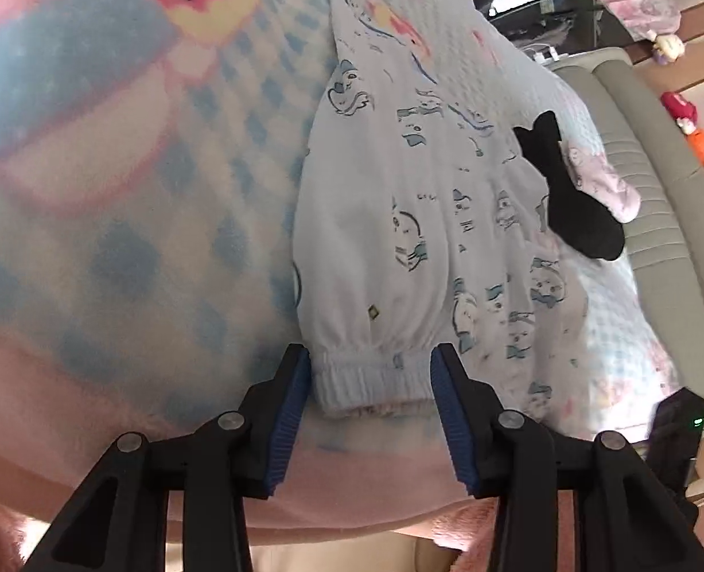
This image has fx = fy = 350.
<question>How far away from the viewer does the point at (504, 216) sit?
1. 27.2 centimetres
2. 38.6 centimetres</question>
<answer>1. 27.2 centimetres</answer>
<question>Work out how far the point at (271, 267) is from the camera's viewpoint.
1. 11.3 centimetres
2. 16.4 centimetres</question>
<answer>1. 11.3 centimetres</answer>
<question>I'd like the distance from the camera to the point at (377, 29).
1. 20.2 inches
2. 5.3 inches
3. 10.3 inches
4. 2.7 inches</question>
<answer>3. 10.3 inches</answer>
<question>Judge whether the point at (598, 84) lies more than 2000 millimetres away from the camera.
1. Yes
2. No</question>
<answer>2. No</answer>
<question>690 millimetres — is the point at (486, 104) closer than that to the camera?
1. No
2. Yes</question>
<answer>2. Yes</answer>
